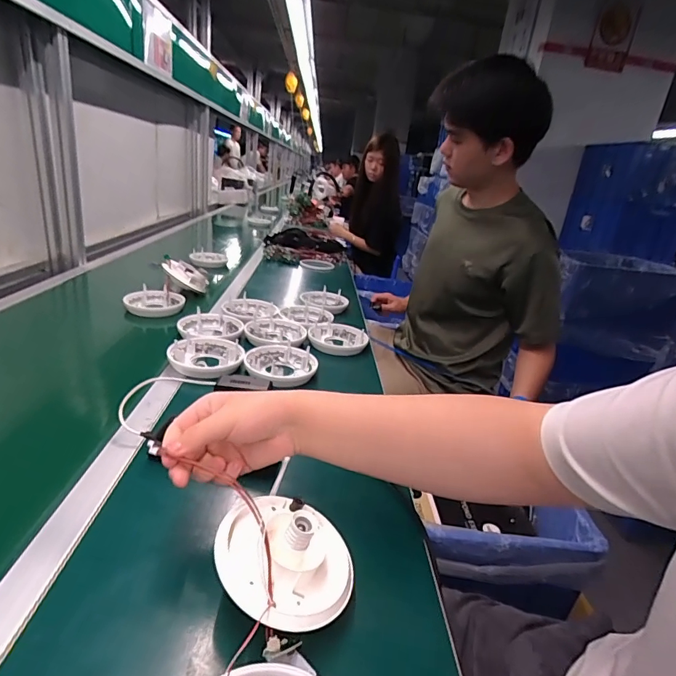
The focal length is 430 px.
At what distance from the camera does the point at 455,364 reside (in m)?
1.114

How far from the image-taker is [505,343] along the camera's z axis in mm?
1077

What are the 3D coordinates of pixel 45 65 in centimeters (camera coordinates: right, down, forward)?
(-73.0, -68.0, 107.7)

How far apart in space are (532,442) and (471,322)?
74.3 cm

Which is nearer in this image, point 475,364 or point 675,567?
point 675,567

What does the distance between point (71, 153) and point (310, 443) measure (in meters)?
1.193

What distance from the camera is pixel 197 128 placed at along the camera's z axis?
7.828 ft

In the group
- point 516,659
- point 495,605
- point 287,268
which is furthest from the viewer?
point 287,268

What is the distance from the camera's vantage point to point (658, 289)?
66.84 inches

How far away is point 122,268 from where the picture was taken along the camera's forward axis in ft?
4.772

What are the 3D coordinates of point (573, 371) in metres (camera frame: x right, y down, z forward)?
(1.008, 0.144, 1.848)

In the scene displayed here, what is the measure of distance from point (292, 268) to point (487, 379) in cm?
76.9

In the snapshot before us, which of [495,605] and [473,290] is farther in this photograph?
[473,290]

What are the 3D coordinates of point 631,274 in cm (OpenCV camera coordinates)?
(115.7, -24.8, 170.0)

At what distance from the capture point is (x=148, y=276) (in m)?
1.531

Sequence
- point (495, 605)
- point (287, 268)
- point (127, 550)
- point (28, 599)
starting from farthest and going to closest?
point (287, 268), point (495, 605), point (127, 550), point (28, 599)

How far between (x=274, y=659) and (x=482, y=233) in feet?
3.039

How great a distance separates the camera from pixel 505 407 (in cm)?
41.6

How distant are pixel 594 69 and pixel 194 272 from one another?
209.0 cm

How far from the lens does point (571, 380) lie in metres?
1.864

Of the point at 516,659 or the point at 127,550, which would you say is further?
the point at 516,659

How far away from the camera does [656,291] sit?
169.7 centimetres

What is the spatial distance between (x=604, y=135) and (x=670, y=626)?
2.602 meters
